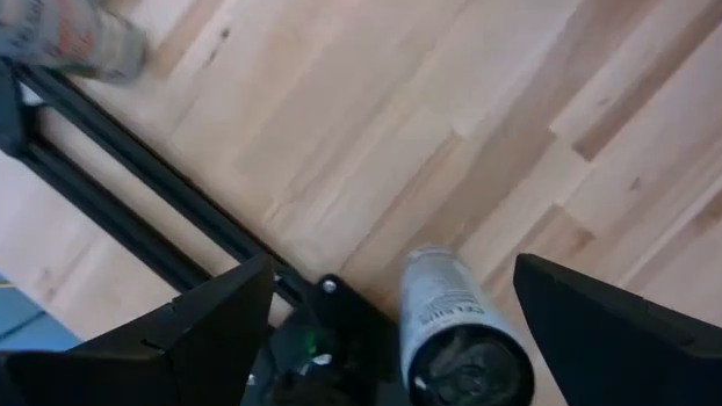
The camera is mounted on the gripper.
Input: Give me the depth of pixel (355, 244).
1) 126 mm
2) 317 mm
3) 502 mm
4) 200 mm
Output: 2)
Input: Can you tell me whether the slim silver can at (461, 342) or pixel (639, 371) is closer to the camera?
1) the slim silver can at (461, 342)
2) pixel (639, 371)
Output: 2)
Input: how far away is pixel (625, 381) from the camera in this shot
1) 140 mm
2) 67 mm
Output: 2)
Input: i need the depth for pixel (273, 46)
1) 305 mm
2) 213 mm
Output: 1)
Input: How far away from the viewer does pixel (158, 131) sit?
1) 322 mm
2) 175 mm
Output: 1)
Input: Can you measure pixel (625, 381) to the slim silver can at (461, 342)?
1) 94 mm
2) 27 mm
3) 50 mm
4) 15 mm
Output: 1)
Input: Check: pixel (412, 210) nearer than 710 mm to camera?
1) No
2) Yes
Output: 2)
